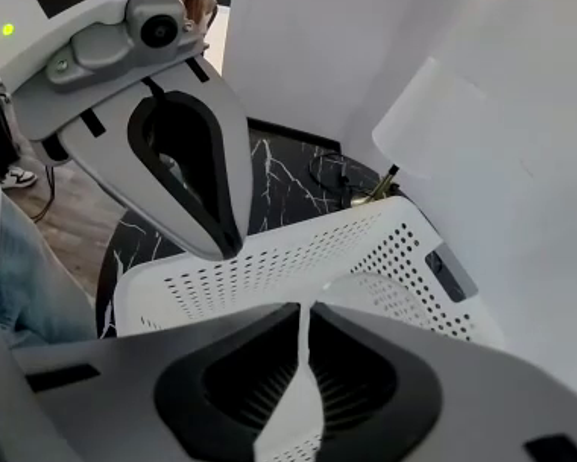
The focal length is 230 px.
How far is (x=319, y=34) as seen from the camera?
1.149m

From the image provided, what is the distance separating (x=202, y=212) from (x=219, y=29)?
2.095 m

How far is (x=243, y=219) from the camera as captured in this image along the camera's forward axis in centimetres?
12.6

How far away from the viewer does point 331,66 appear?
4.359 ft

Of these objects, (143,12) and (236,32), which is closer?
(143,12)

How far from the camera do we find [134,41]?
7.1 centimetres

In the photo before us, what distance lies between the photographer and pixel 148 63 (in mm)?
88

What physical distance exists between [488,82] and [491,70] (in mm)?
43

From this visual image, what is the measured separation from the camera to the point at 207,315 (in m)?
0.316

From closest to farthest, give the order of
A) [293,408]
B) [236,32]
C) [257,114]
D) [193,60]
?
[193,60] < [293,408] < [236,32] < [257,114]

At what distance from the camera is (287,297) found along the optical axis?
0.400 m

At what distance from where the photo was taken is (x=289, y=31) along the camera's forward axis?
3.793 feet

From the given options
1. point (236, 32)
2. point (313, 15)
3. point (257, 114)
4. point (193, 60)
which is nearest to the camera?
point (193, 60)

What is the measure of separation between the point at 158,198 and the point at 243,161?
51 mm

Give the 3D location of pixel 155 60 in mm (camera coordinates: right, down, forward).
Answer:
(-69, -82, 88)

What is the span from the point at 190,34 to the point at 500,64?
818 mm

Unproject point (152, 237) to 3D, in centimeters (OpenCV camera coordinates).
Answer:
(-25.8, 1.9, 41.2)

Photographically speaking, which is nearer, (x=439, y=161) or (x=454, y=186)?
(x=439, y=161)

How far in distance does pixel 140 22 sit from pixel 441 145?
40.0cm

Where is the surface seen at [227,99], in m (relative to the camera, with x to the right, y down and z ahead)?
(-0.037, -0.075, 0.119)

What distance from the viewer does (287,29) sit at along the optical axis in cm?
114.6

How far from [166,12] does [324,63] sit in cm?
166.9

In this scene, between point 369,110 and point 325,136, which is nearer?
point 369,110
